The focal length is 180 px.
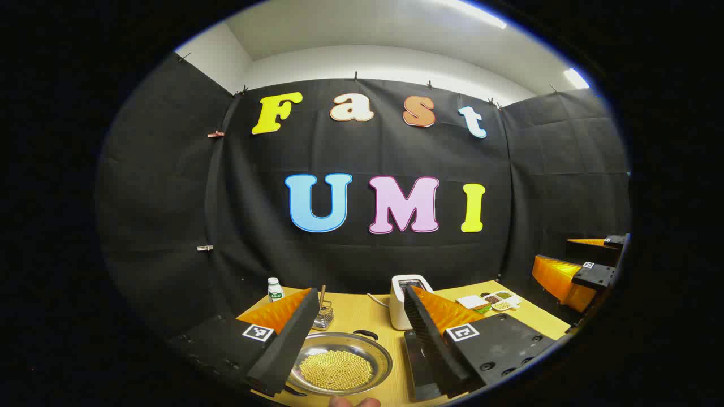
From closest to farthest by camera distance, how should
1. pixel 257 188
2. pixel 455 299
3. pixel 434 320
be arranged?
1. pixel 434 320
2. pixel 455 299
3. pixel 257 188

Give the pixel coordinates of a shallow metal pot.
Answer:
[338,364]

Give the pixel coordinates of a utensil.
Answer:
(322, 314)

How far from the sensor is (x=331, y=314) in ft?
1.808

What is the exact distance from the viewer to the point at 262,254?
2.745 ft

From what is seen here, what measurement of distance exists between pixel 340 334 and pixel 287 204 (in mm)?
705

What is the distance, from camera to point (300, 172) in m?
0.857

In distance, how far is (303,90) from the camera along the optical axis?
0.837 meters

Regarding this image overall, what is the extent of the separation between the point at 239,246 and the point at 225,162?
55.9cm

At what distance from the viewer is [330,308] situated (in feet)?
1.781

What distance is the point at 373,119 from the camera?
2.849 ft

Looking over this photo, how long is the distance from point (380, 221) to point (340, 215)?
0.193 m

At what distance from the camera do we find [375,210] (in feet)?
2.884

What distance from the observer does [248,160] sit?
2.719 feet

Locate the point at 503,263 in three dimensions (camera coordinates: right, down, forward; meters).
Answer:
(0.904, 0.416, 0.899)

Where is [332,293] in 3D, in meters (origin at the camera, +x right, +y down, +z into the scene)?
(-0.167, 0.484, 0.807)

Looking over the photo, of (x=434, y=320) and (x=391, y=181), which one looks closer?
(x=434, y=320)

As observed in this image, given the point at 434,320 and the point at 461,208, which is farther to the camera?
the point at 461,208

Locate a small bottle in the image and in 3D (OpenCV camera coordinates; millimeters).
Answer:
[275, 289], at (-310, 319, 512)

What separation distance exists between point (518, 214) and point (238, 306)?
5.841 ft
